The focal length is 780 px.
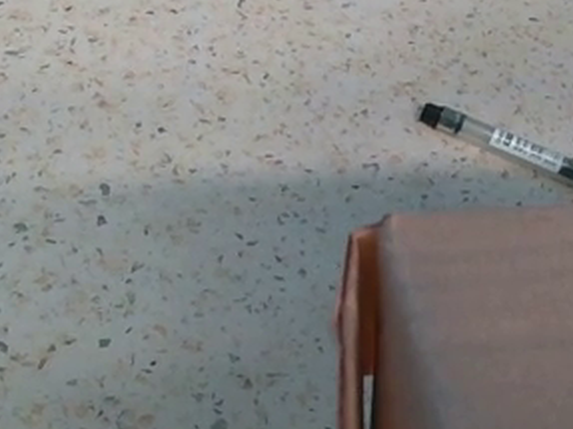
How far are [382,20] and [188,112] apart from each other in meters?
0.093

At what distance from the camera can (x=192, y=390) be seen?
8.19 inches

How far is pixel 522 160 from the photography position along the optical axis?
26.8cm

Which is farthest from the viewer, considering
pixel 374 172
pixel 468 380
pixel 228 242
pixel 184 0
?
pixel 184 0

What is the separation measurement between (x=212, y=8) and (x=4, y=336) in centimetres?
14.9

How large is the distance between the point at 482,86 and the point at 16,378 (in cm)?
19.2

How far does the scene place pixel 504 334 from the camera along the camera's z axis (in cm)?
7.1

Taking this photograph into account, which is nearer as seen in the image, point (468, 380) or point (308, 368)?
point (468, 380)

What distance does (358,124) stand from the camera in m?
0.274

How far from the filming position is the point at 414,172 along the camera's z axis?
0.263 meters

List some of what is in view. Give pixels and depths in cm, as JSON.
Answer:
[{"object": "pen", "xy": [528, 148], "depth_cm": 26.6}]

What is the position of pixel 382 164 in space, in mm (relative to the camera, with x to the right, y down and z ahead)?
(33, -17, 264)

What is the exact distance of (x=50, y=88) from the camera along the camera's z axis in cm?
26.6

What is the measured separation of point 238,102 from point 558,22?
0.489ft

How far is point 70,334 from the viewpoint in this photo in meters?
0.214

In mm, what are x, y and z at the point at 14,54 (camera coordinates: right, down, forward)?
(-91, -54, 274)

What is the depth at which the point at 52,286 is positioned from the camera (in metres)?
0.222
